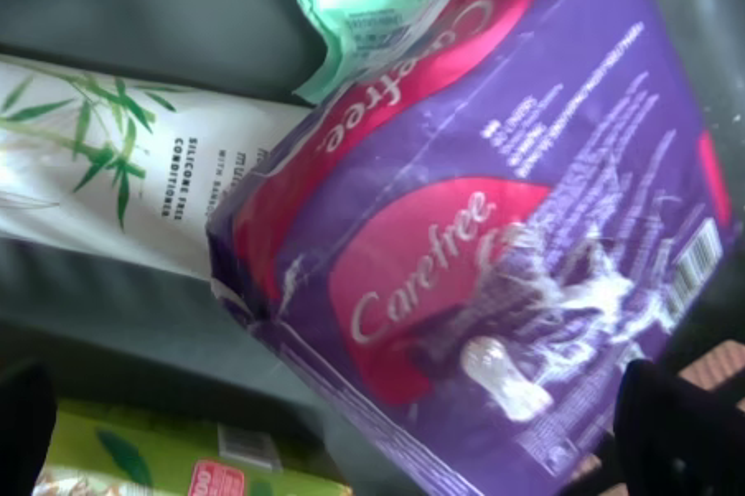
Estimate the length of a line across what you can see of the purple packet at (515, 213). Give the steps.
Physical size ~ 11.8 cm
Opposite edges: (334, 404), (673, 49)
Size in pixels = sqrt((673 - 334)**2 + (404 - 49)**2) = 491 px
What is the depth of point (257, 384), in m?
0.20
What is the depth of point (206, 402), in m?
0.19
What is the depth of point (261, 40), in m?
0.18
